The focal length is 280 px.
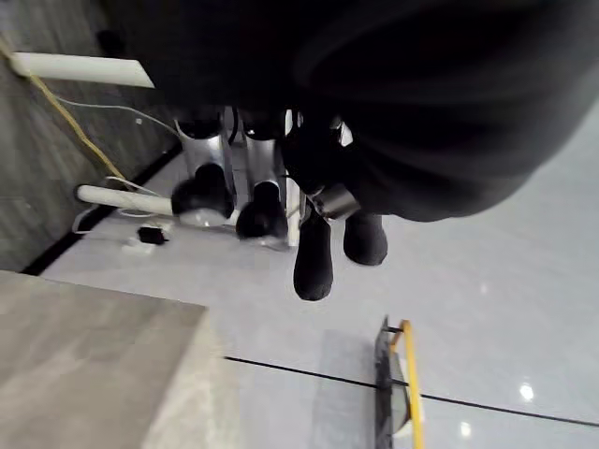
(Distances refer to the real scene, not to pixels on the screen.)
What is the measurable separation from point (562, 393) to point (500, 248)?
1.613 feet

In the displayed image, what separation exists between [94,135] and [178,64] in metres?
1.159

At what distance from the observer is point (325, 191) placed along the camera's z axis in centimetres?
10.0

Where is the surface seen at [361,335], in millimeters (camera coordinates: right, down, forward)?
(137, 248, 709)

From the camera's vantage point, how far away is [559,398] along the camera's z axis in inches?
24.72

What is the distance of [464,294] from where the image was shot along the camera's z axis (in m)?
0.834

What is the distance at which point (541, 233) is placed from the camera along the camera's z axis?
1095mm

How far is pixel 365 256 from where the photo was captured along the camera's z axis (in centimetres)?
12.9

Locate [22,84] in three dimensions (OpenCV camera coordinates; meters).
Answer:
(-0.734, -0.393, 0.727)

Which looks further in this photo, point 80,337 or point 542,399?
point 542,399

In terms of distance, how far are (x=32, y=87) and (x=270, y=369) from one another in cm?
96.1

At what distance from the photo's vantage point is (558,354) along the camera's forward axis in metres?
0.713

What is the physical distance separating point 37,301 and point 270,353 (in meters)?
0.548

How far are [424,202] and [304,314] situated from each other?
2.281 feet

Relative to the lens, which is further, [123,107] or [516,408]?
[123,107]

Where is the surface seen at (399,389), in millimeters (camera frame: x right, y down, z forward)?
(166, 275, 513)

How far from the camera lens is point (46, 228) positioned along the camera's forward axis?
0.837 metres

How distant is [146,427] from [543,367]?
2.881ft

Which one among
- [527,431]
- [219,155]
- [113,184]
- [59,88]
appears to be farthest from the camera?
[113,184]

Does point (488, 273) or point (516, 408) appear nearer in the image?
point (516, 408)

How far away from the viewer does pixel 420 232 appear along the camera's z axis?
1.034 metres

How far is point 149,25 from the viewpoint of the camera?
0.062 m

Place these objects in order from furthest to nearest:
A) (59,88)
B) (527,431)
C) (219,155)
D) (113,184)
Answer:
(113,184)
(59,88)
(527,431)
(219,155)
